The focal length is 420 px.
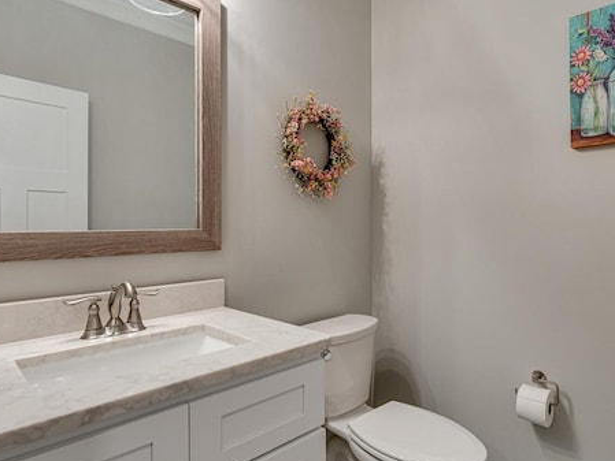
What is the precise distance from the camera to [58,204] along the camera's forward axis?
49.1 inches

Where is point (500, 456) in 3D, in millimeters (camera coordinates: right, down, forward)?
(793, 924, 1707)

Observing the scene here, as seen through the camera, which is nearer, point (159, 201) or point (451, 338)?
point (159, 201)

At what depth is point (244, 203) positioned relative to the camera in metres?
1.67

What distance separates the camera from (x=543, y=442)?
1.58m

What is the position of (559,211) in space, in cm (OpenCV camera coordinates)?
(94, -7, 153)

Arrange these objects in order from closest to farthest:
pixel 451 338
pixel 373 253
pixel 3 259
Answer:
pixel 3 259 → pixel 451 338 → pixel 373 253

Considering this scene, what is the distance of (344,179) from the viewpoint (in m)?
2.05

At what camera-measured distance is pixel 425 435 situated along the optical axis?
1.47 meters

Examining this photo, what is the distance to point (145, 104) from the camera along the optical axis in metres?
1.43

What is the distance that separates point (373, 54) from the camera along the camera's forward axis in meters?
2.17

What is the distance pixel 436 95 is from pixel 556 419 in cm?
141

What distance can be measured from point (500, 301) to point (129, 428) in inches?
56.0

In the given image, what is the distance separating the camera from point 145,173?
1.43 meters

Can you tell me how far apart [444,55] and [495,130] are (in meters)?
0.44

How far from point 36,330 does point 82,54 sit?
80 centimetres

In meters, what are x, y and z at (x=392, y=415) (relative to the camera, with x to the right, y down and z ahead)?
(0.33, 0.71, 1.62)

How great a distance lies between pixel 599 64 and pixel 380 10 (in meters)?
1.12

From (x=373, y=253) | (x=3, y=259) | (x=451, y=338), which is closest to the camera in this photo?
(x=3, y=259)

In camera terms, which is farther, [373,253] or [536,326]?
[373,253]

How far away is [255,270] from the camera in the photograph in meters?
1.71

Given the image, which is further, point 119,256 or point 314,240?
point 314,240

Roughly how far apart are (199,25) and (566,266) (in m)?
1.59
